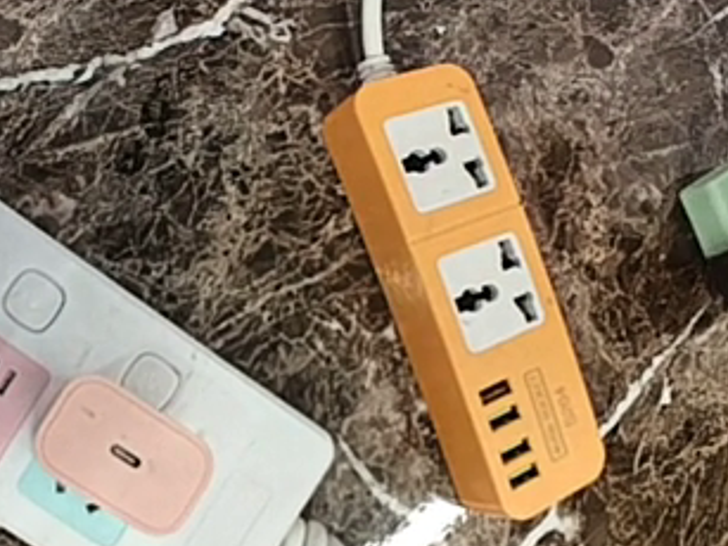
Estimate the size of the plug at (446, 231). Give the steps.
Actual size ≈ 15.7 cm
Endpoints: (389, 78), (549, 507)
Apparent size = √((549 - 389)² + (507 - 78)²) = 458 px
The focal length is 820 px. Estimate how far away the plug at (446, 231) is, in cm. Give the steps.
Depth = focal length × actual size / apparent size = 820 × 15.7 / 458 = 28.1 cm
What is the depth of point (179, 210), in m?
0.270
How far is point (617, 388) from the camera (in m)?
0.324
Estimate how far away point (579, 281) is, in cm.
31.8
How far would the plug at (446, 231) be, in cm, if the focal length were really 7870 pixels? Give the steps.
Depth = focal length × actual size / apparent size = 7870 × 15.7 / 458 = 269.8 cm
